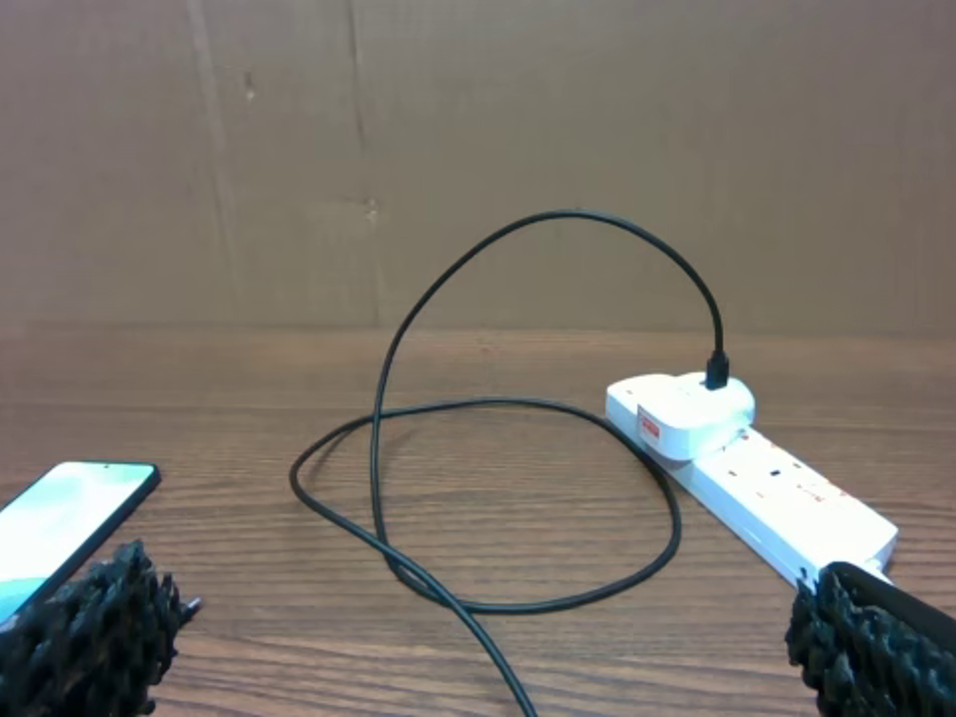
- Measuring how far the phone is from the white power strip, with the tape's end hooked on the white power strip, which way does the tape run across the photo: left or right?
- left
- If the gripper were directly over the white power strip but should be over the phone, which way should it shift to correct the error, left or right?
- left
